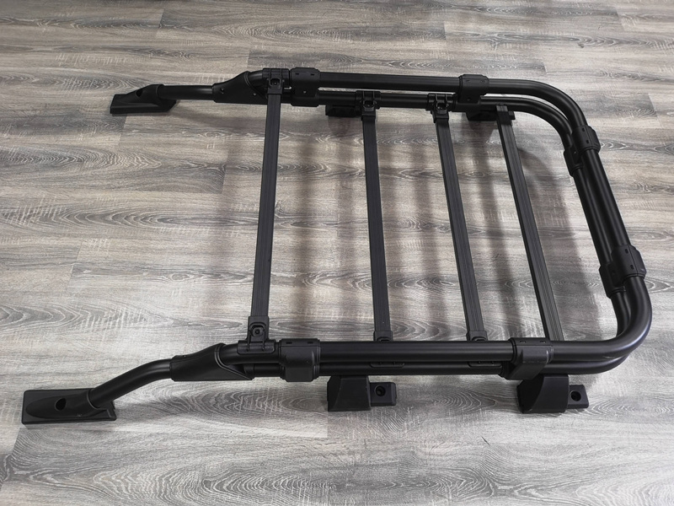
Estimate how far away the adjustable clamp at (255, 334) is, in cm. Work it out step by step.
Endpoints: (257, 316), (257, 353)
True size ≈ 9.3 cm
Size in pixels = 353 − 316 = 37 px
Focal length ≈ 530 px
Distance = focal length × true size ÷ size in pixels = 530 × 9.3 ÷ 37 = 133.2 cm
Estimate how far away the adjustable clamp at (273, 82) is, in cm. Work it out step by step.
Endpoints: (275, 68), (275, 94)
True size ≈ 9.0 cm
Size in pixels = 94 − 68 = 26 px
Distance = focal length × true size ÷ size in pixels = 530 × 9.0 ÷ 26 = 183.5 cm
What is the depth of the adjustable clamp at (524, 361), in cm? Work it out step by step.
Endpoints: (501, 376), (550, 341)
True size ≈ 15.6 cm
Size in pixels = √((550 − 501)² + (376 − 341)²) = 60 px
Distance = focal length × true size ÷ size in pixels = 530 × 15.6 ÷ 60 = 137.8 cm
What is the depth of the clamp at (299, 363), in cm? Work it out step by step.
Endpoints: (299, 338), (299, 382)
True size ≈ 11.1 cm
Size in pixels = 382 − 338 = 44 px
Distance = focal length × true size ÷ size in pixels = 530 × 11.1 ÷ 44 = 133.7 cm
